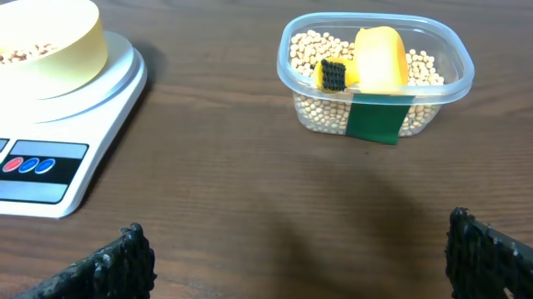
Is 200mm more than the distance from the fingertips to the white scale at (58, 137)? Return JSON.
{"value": false}

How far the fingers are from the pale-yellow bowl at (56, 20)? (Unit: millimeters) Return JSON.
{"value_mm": 358}

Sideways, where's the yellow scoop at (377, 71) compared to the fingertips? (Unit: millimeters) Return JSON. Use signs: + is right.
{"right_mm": 65}

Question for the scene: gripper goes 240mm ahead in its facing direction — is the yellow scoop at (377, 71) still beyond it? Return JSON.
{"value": false}

